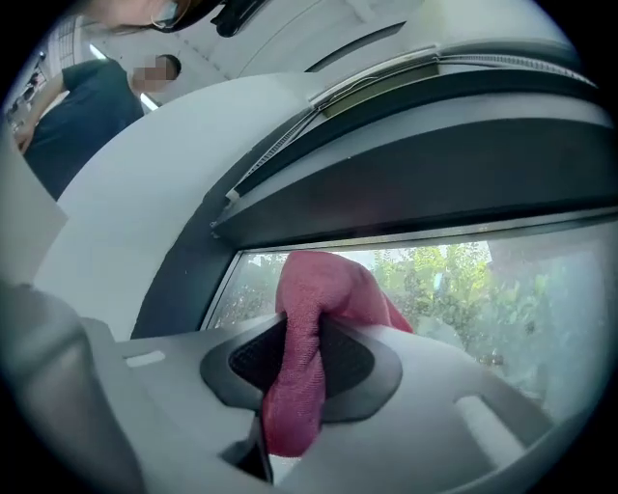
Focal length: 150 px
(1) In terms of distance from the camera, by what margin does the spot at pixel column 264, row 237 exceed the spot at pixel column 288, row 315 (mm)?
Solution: The additional distance from the camera to the spot at pixel column 264, row 237, beyond the spot at pixel column 288, row 315, is 124 millimetres.
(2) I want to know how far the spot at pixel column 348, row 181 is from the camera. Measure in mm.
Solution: The estimated depth of the spot at pixel column 348, row 181 from the camera is 101 millimetres.
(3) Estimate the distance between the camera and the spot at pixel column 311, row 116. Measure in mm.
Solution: The spot at pixel column 311, row 116 appears at a camera distance of 553 millimetres.
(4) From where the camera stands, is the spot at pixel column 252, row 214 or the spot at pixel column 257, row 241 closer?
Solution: Between the spot at pixel column 252, row 214 and the spot at pixel column 257, row 241, the lens is nearest to the spot at pixel column 252, row 214.
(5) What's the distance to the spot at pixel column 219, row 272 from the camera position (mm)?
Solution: In camera coordinates, the spot at pixel column 219, row 272 has a depth of 282 millimetres.
